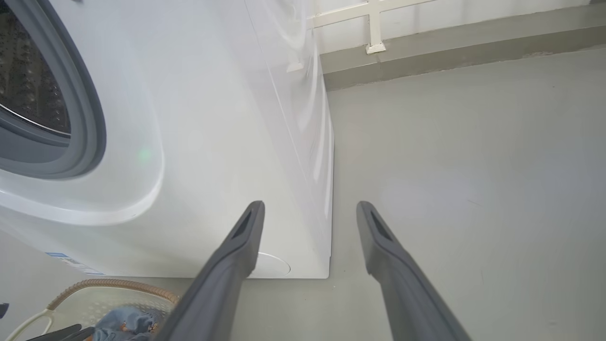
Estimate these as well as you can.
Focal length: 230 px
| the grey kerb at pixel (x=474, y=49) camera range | 71 centimetres |
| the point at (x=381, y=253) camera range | 8 centimetres |
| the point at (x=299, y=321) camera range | 35 centimetres |
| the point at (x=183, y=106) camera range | 16 centimetres |
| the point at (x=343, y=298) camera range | 35 centimetres |
